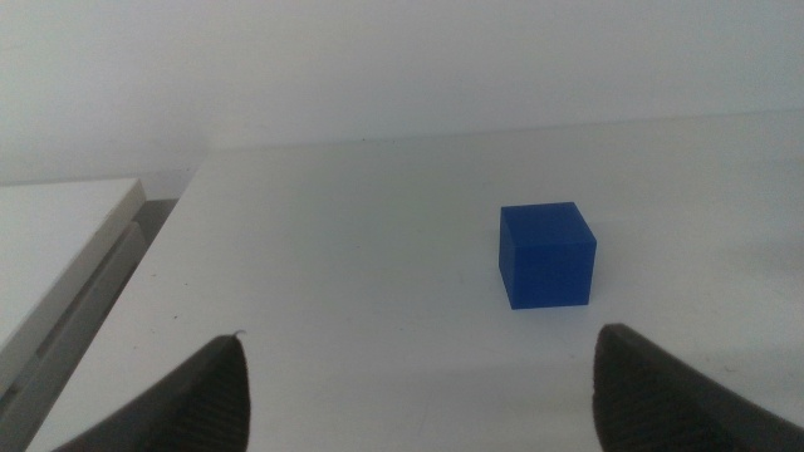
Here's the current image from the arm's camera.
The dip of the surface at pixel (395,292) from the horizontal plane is 0 deg.
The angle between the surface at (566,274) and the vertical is 0 deg.
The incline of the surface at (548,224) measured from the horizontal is 3 deg.
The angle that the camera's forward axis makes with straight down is 58 deg.
